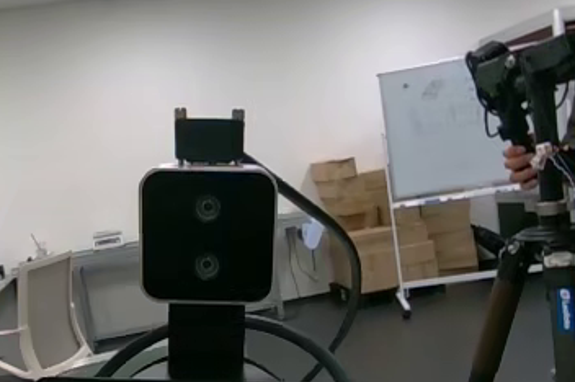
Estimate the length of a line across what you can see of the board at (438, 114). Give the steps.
Physical size ≈ 91.4 cm
Opposite edges: (431, 64), (450, 192)
Size in the image = √((450 - 431)² + (192 - 64)²) = 129 px
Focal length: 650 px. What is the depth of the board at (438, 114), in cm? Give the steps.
Depth = focal length × physical size / size in the image = 650 × 91.4 / 129 = 460.5 cm
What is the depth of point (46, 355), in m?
2.902
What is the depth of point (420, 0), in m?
5.363
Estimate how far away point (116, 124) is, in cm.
520.4
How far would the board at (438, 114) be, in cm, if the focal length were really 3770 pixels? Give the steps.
Depth = focal length × physical size / size in the image = 3770 × 91.4 / 129 = 2671.1 cm
